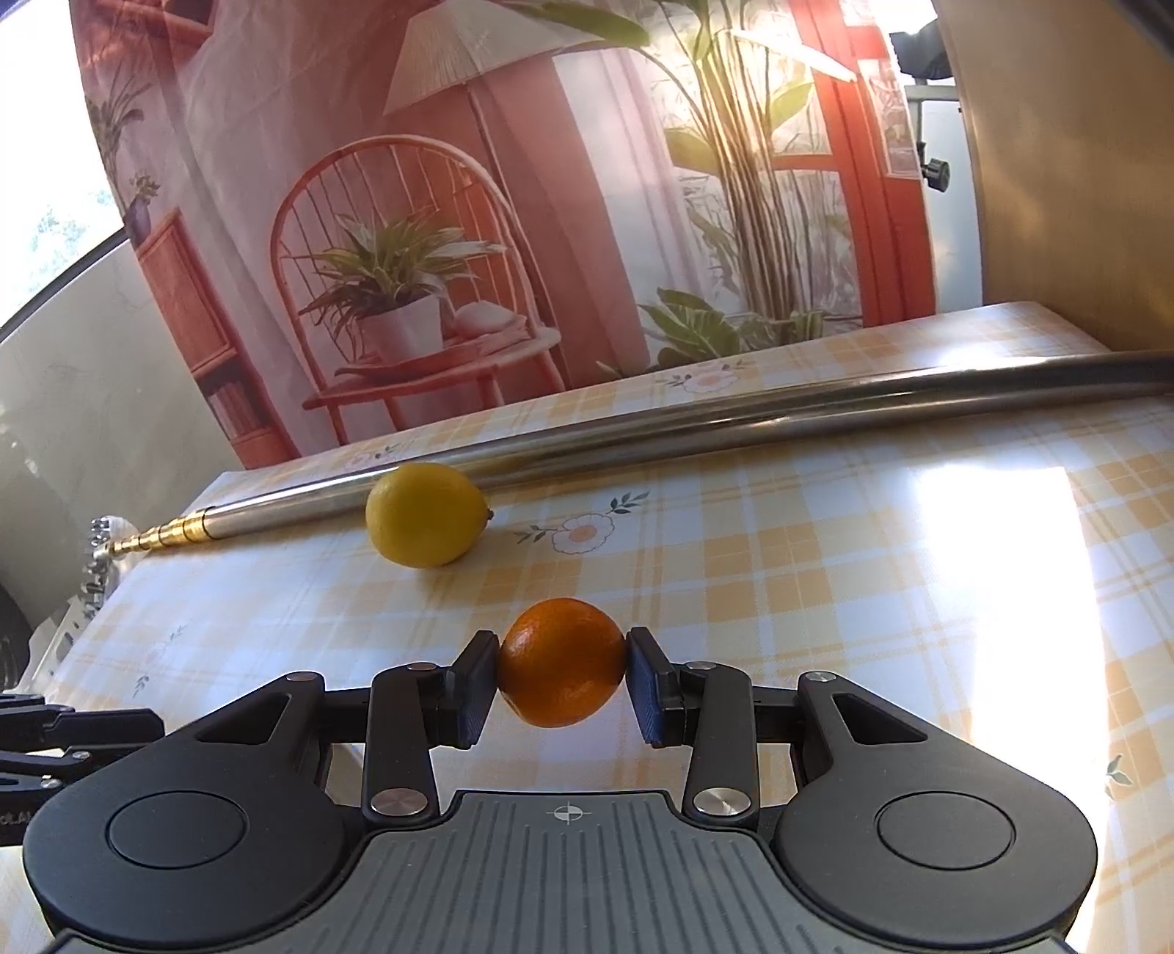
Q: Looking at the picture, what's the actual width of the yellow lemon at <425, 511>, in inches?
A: approx. 2.3 in
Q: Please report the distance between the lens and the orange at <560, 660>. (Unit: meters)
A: approx. 0.123 m
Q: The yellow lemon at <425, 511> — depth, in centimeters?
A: approx. 26.3 cm
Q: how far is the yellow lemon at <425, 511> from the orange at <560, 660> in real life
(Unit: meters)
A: approx. 0.159 m
